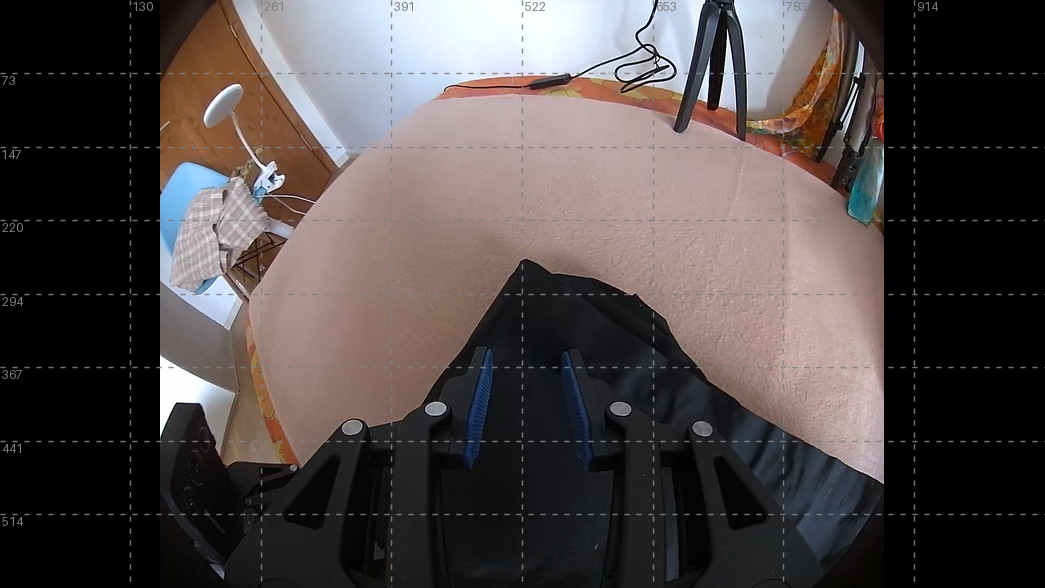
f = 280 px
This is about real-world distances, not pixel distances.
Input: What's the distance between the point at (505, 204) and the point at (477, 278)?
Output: 0.071 metres
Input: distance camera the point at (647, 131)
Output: 0.233 metres
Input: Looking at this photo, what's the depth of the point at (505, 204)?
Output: 0.226 metres
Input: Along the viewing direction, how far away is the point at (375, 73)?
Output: 0.505 metres
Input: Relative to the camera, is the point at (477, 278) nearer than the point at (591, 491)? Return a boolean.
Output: False
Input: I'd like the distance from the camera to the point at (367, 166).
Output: 0.357 metres
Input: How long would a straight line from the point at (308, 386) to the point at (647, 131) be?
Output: 0.413 metres
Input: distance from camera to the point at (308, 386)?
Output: 0.194 metres
